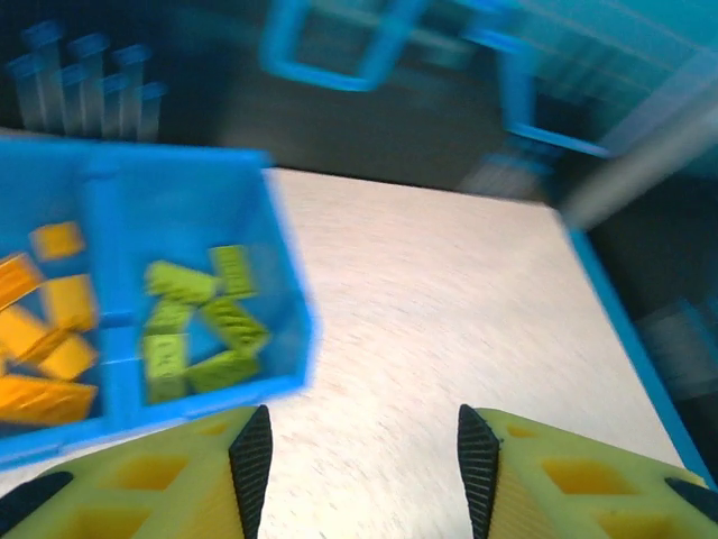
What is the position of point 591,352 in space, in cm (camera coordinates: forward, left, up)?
(69.5, -37.4, -13.3)

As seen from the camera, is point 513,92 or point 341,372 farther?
point 513,92

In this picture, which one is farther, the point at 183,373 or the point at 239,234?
the point at 239,234

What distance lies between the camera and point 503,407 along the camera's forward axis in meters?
0.56

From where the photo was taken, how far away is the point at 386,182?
698mm

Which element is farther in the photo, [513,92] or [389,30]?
[513,92]

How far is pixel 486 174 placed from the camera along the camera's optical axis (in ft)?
2.44

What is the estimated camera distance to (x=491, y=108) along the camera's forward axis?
0.61 meters

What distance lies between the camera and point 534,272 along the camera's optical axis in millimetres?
741

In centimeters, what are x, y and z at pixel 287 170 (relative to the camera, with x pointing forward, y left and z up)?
(62.1, 10.1, 14.0)

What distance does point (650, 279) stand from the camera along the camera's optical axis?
76.7 cm

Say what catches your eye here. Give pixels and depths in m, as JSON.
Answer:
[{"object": "shallow blue plastic tray", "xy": [192, 202], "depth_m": 0.469}]

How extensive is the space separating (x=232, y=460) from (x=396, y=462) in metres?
0.43

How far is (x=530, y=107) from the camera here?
2.050 feet

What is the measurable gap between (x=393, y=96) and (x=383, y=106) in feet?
0.06

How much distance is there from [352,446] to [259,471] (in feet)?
1.29

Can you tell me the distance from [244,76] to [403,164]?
0.28m

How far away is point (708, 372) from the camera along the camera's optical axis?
682mm
